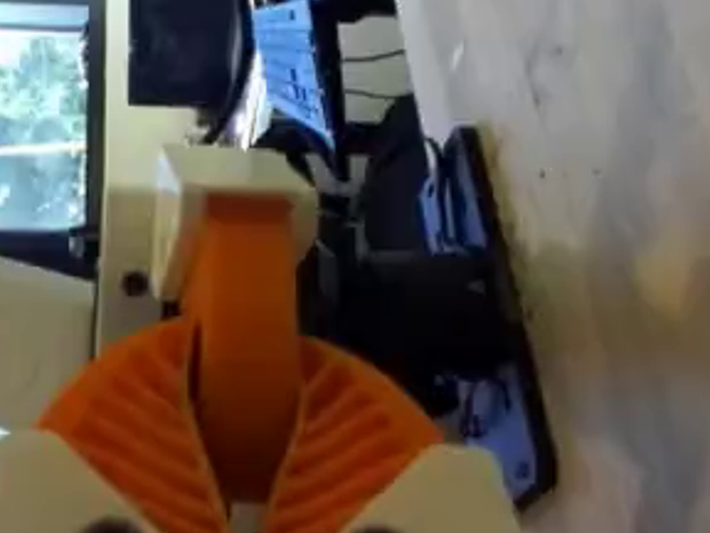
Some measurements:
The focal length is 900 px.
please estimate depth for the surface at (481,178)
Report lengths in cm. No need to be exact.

It's 48 centimetres away.

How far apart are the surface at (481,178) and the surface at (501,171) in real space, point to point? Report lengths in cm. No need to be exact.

About 2 centimetres apart.

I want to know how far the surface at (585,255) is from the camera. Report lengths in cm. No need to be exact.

It's about 38 centimetres away.

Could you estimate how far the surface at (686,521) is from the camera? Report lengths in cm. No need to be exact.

About 32 centimetres.

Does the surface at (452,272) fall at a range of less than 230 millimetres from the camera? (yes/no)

no

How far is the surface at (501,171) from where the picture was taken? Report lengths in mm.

About 461 millimetres from the camera.

